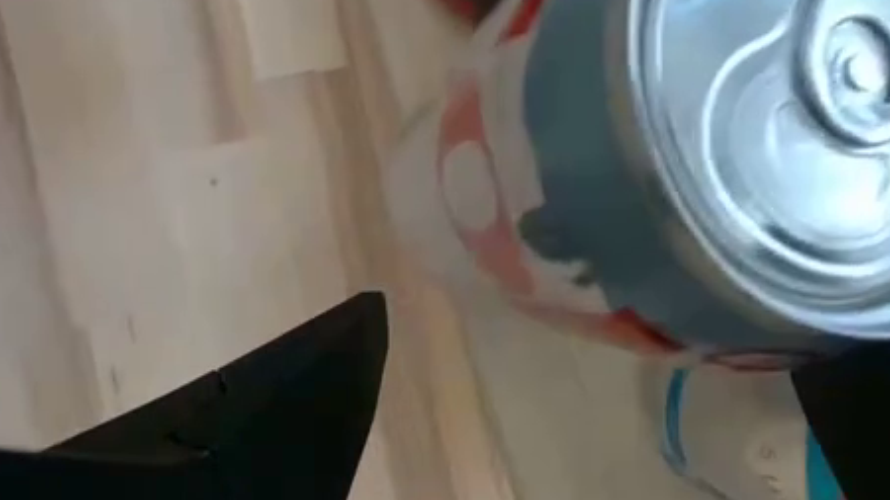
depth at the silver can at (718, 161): 6 cm.
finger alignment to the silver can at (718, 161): Right: 1 cm; up: 4 cm.
